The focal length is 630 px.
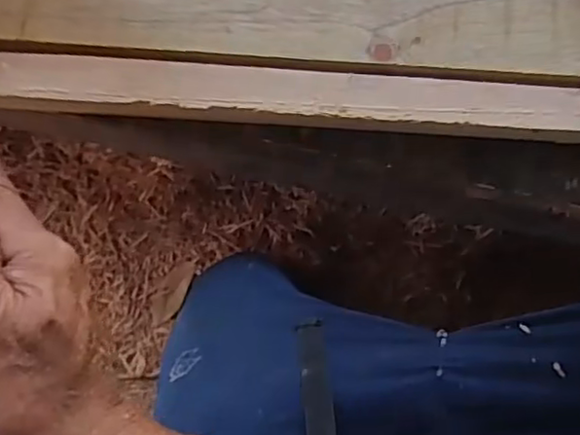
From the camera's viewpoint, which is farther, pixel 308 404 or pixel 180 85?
pixel 308 404

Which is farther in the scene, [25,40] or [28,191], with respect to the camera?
[28,191]

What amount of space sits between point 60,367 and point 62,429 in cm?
2.2

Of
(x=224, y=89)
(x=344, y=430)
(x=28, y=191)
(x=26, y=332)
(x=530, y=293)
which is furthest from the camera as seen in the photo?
(x=28, y=191)

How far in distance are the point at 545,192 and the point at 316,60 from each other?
0.422 ft

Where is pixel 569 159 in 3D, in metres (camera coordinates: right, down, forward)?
(0.136, -0.028, 0.291)

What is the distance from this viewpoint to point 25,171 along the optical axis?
29.59 inches

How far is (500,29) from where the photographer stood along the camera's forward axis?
29.6 cm

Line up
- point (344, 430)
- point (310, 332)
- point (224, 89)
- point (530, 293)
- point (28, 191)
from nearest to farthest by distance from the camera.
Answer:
1. point (224, 89)
2. point (344, 430)
3. point (310, 332)
4. point (530, 293)
5. point (28, 191)

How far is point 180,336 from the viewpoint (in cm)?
61.1

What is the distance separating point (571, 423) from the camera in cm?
46.6

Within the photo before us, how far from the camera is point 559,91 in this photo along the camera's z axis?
0.29 metres

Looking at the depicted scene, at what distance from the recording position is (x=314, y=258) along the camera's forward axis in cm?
72.2

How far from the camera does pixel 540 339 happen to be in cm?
50.5

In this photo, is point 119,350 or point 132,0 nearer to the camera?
point 132,0

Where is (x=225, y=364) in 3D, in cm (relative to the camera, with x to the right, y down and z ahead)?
(-5.4, 12.6, 57.1)

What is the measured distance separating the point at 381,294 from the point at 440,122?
47.2 centimetres

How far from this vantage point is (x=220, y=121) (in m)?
0.30

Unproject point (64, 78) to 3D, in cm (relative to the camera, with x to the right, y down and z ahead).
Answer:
(-10.6, -6.7, 30.9)

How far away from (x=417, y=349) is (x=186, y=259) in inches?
13.20

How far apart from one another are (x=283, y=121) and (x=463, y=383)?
310 mm

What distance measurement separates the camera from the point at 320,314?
0.58m

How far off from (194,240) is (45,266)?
0.50 metres
